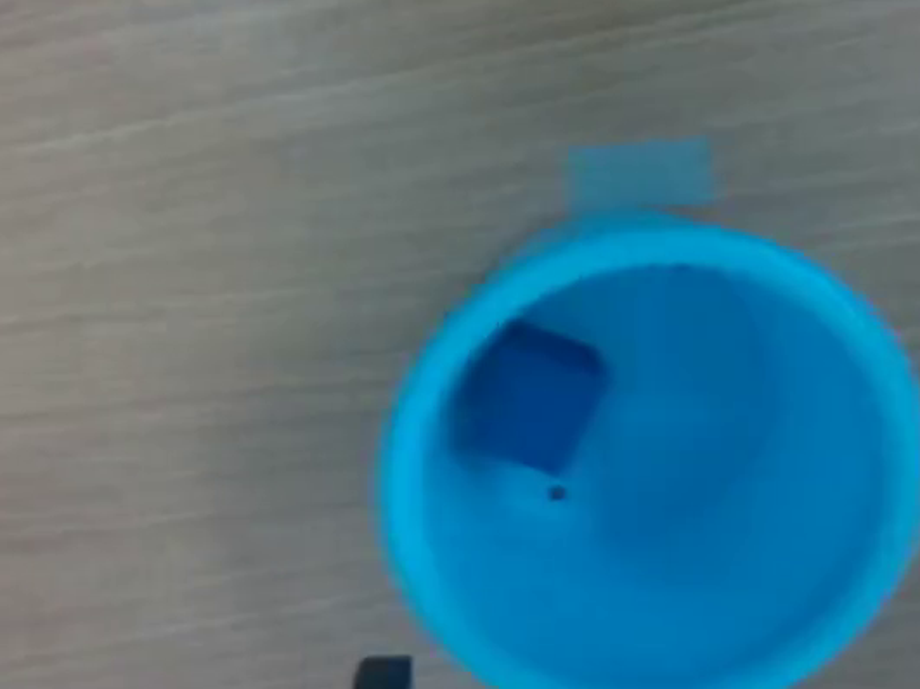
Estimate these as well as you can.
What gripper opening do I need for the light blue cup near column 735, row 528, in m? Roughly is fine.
0.10 m
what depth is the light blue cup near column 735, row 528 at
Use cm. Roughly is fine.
25 cm
